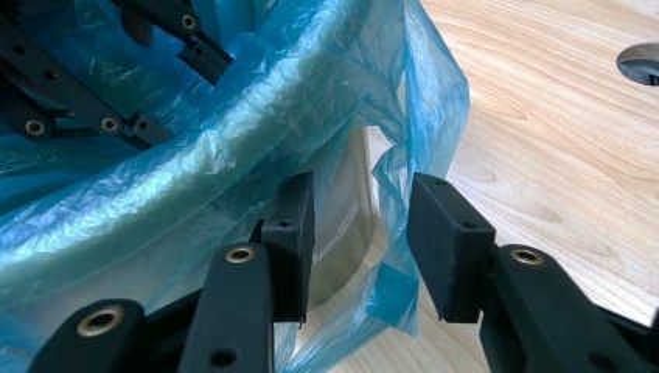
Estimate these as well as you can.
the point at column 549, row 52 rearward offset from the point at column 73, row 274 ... 228 millimetres.
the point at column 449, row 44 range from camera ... 340 millimetres.
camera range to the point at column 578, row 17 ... 316 millimetres.
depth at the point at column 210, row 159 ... 80 millimetres.
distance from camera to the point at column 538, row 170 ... 253 millimetres.
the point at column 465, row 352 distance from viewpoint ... 207 millimetres.
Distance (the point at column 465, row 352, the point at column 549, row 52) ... 271 millimetres.
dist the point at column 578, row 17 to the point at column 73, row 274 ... 419 millimetres.
